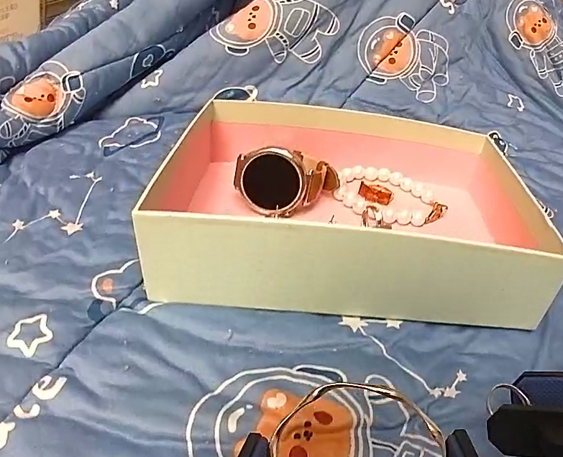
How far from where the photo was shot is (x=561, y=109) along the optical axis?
0.459m

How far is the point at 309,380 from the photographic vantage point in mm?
165

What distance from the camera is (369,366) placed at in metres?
0.174

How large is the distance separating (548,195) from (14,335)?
393 mm

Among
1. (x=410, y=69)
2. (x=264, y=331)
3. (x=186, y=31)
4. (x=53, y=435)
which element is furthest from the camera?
(x=410, y=69)

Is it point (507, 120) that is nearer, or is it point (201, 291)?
point (201, 291)

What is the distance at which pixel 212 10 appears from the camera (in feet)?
1.297

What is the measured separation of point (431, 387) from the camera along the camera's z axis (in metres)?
0.166

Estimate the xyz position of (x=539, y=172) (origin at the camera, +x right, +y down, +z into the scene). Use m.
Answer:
(0.241, -0.065, 0.371)

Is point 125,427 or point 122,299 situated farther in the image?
point 122,299

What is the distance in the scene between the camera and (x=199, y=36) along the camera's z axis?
398 millimetres

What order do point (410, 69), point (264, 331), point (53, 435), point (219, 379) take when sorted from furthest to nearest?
point (410, 69) → point (264, 331) → point (219, 379) → point (53, 435)

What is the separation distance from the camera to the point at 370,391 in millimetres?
163

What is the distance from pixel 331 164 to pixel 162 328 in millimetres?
178

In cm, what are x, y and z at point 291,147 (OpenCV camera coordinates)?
(0.6, -5.7, 31.0)

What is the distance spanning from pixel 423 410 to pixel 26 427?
0.515ft

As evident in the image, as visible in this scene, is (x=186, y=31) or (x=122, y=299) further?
(x=186, y=31)

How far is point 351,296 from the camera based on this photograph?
192 millimetres

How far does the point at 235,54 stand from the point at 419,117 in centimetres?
18.8

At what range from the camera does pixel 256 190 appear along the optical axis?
0.260 meters

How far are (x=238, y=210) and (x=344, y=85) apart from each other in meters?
0.210

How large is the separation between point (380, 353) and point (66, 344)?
0.137 metres

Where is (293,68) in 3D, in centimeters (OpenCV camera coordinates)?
(0.7, -15.3, 40.2)
